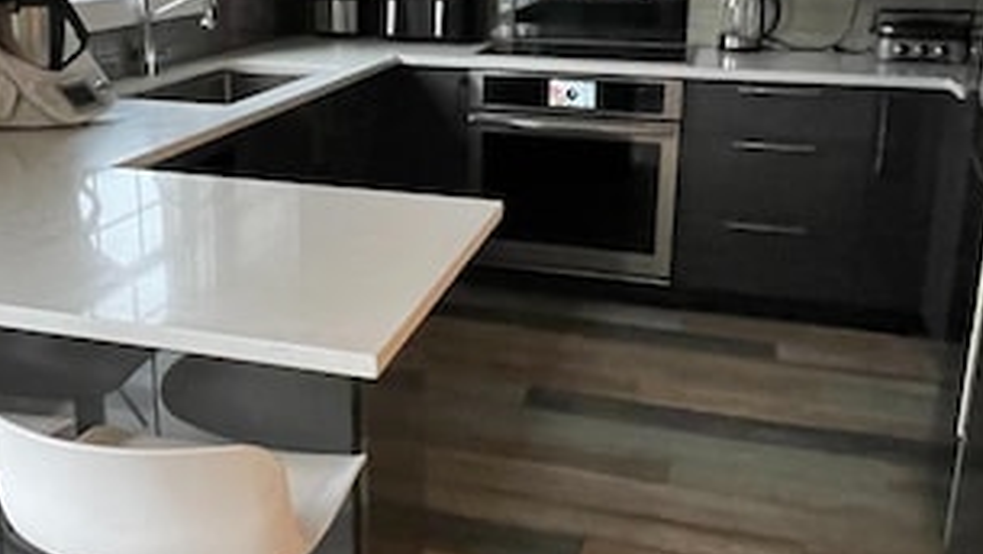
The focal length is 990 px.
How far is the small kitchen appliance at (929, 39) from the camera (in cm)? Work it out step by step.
Opposite edges: (872, 34), (974, 37)
Real size ≈ 34.2 cm
Size in the image = √((974 − 872)² + (37 − 34)²) = 102 px
Distance from the camera = focal length × real size ÷ size in the image = 990 × 34.2 ÷ 102 = 331.9 cm
